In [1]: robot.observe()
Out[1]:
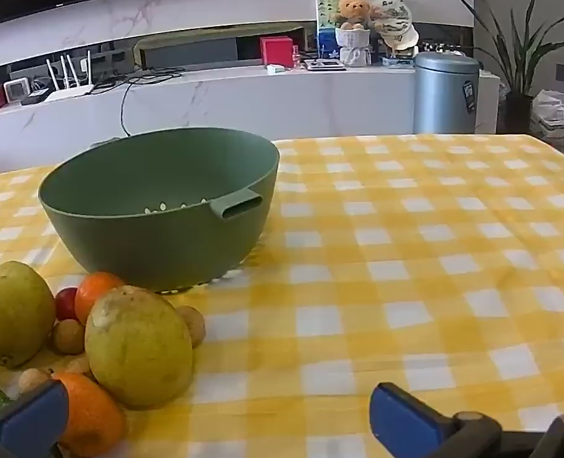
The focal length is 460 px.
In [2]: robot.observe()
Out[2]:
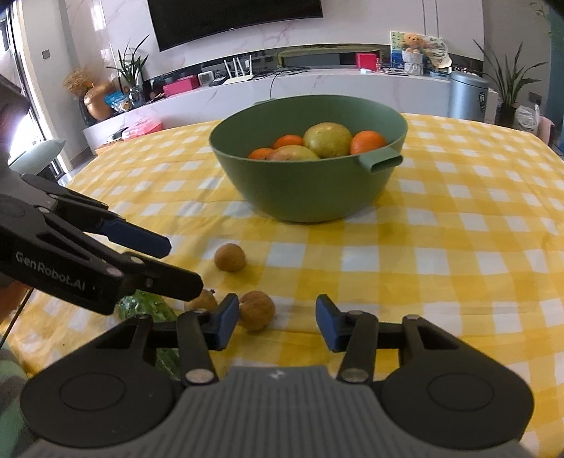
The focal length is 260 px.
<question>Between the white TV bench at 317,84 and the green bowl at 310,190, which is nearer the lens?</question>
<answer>green bowl</answer>
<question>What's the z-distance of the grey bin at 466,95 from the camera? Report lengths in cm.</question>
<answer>102.9</answer>
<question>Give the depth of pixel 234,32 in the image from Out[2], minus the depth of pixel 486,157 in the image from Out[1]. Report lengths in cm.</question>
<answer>84.1</answer>
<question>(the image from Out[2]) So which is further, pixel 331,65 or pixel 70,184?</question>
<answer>pixel 331,65</answer>
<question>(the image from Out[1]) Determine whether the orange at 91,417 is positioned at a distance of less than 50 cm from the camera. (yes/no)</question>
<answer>Yes.</answer>
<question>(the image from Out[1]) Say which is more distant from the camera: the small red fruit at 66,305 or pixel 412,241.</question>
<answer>pixel 412,241</answer>
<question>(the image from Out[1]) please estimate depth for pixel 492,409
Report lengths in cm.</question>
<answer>23.7</answer>
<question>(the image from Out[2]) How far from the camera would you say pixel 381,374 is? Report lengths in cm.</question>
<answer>13.5</answer>
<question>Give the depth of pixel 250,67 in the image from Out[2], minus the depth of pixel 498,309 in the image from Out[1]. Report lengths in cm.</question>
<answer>126.9</answer>
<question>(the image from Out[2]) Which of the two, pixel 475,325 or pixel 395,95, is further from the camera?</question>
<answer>pixel 395,95</answer>
